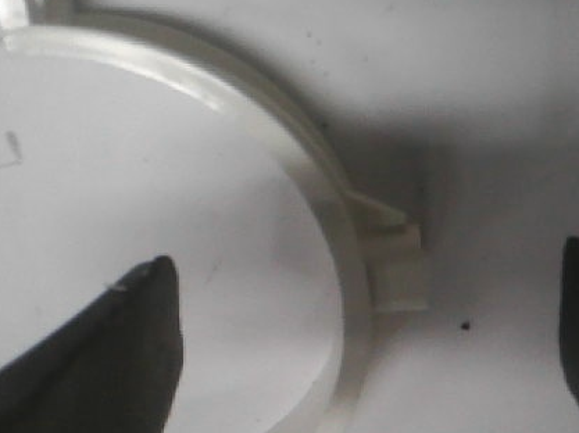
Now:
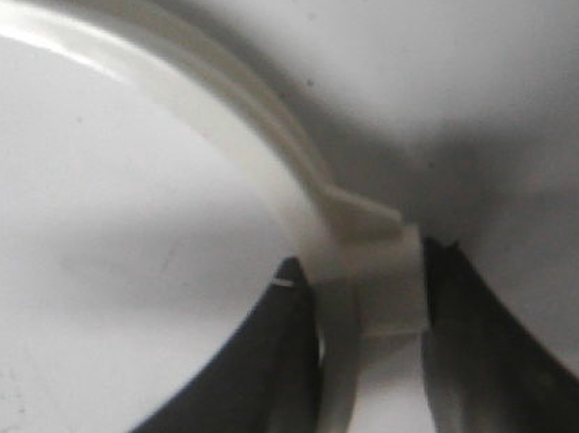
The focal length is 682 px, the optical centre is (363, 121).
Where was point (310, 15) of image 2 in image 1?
[324, 53]
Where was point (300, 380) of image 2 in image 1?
on the gripper
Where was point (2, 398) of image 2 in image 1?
hidden
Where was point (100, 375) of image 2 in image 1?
hidden
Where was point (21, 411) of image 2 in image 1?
hidden
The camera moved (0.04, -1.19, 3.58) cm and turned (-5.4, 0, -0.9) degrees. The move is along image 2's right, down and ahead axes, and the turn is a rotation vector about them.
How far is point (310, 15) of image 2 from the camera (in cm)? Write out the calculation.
In image 1: (324, 53)
Lens distortion: small
Without the rotation = (324, 53) rotated by (5.4, 0, 0.9) degrees = (325, -13)
Parallax in y = -13 - 15 = -28 px
Pixels from centre = -13 - 121 = -134 px
Depth = (focal length × move down - pixels from centre × move ahead) / parallax = (682 × (-1.19) - (-134) × 3.58) / (-28) = (-811.58 - (-479.72)) / (-28) = -331.86 / (-28) = 11.9 cm
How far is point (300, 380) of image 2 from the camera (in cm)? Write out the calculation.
In image 1: it moves with the camera, so can't triangulate
Depth by eye ≈ 8.8 cm
